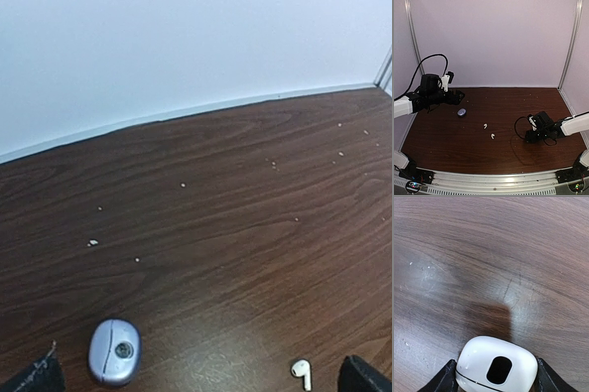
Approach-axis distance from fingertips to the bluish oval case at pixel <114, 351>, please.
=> About 0.131 m along the axis.
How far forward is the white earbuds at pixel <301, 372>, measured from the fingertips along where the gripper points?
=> 0.142 m ahead.
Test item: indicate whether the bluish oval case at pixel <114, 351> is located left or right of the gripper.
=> The answer is left.
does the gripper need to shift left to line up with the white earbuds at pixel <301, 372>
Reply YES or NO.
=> NO
